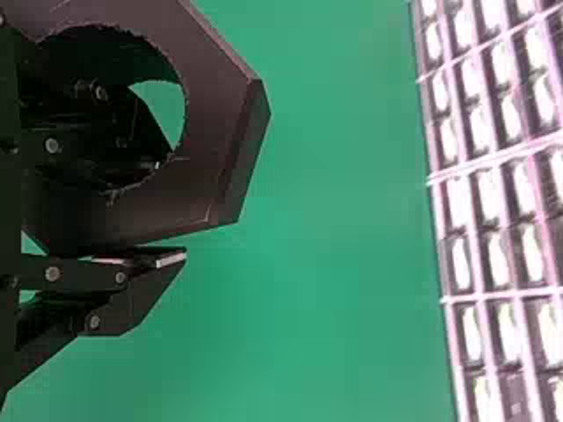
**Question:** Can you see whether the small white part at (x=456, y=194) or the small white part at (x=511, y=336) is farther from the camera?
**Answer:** The small white part at (x=456, y=194).

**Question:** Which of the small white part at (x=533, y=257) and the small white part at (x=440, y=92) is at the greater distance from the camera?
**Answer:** The small white part at (x=440, y=92).

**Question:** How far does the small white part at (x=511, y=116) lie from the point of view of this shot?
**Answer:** Roughly 46.5 cm.

